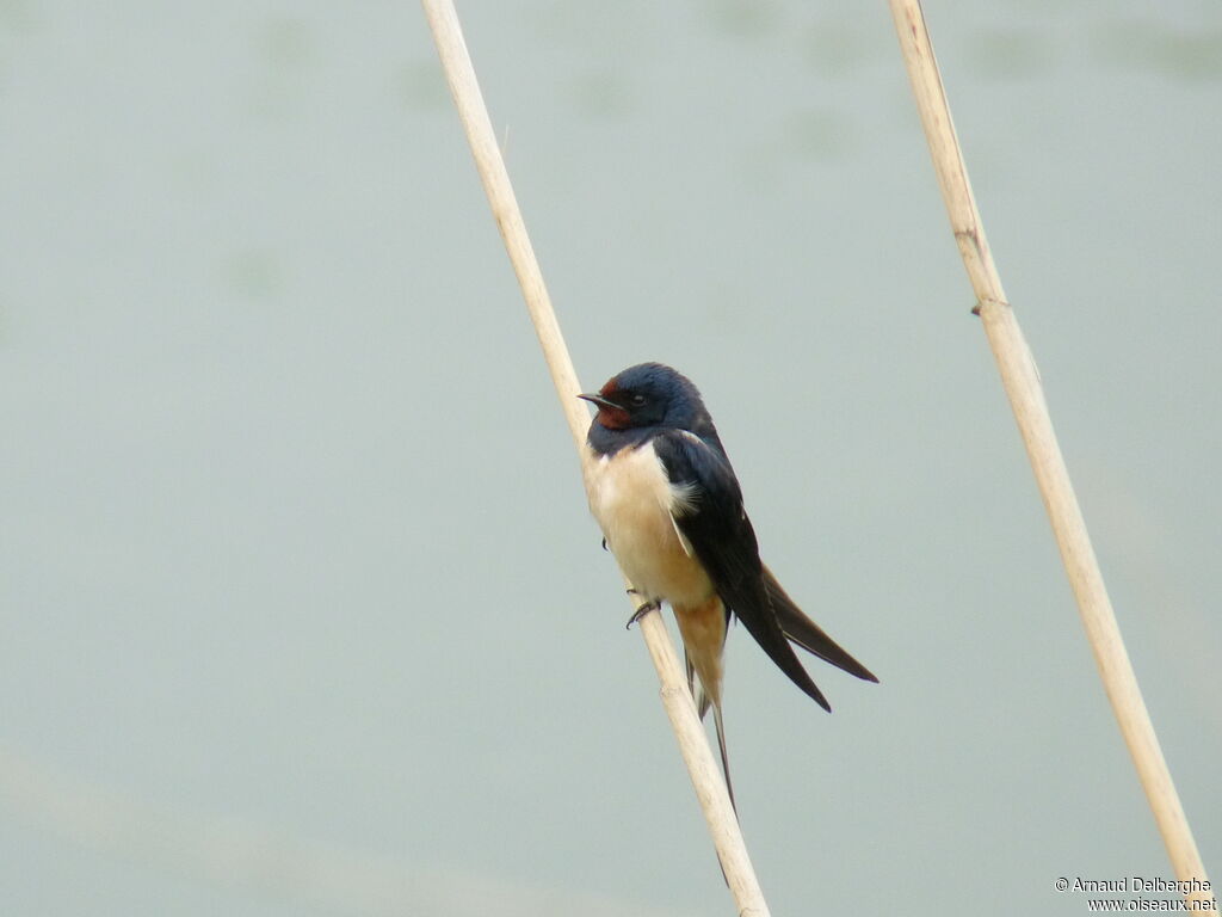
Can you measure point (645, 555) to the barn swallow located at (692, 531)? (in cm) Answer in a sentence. A straight line from point (645, 555) to the barn swallow located at (692, 531) would be 1.9 cm long.
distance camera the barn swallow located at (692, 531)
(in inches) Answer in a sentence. The range from the camera to the barn swallow located at (692, 531) is 31.7 in.
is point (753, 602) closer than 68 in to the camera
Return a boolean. true
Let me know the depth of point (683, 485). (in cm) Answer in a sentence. In camera coordinates, point (683, 485) has a depth of 80.4 cm.
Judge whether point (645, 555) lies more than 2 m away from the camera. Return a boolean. false
